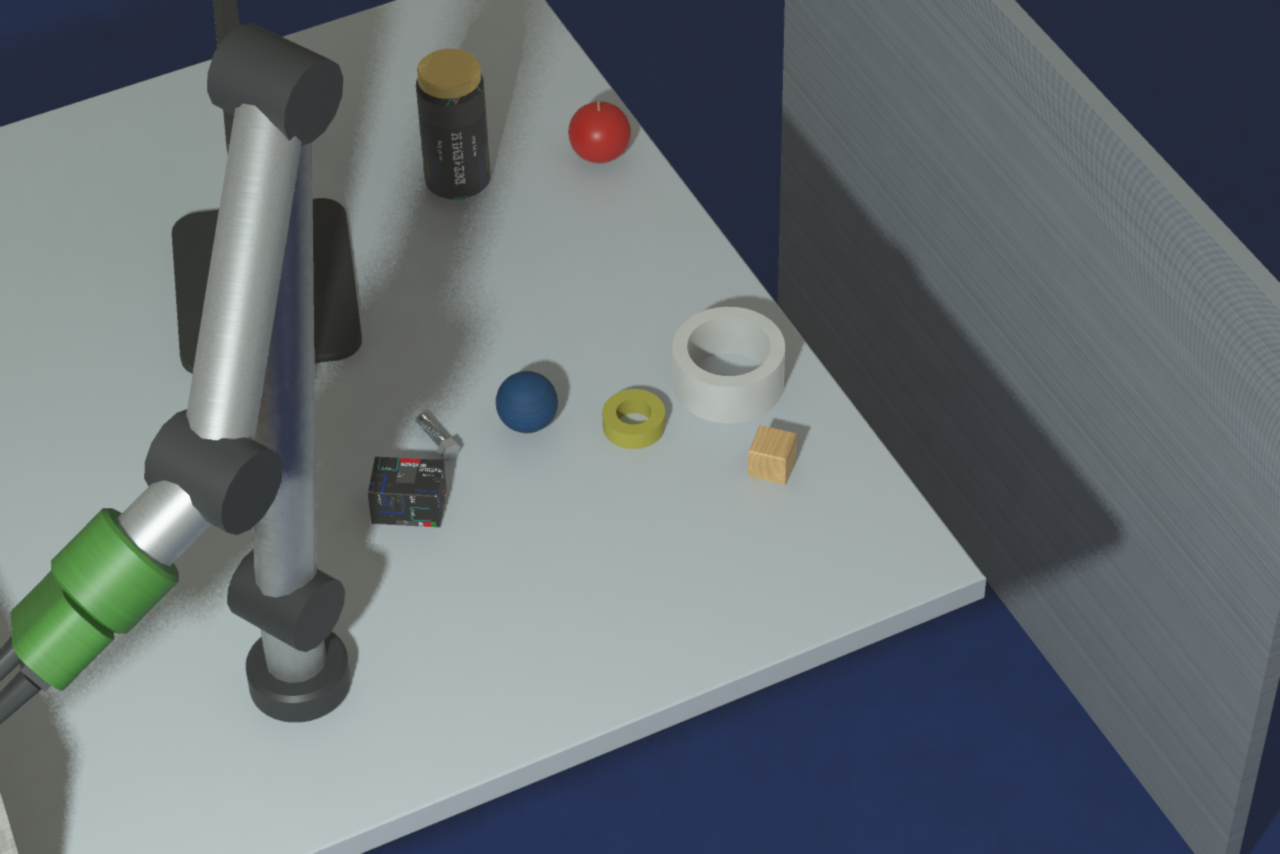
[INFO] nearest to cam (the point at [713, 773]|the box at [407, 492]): the box at [407, 492]
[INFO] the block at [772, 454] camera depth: 2.62 meters
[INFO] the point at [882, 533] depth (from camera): 2.60 meters
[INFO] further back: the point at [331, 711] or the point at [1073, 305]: the point at [1073, 305]
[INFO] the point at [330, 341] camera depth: 2.76 meters
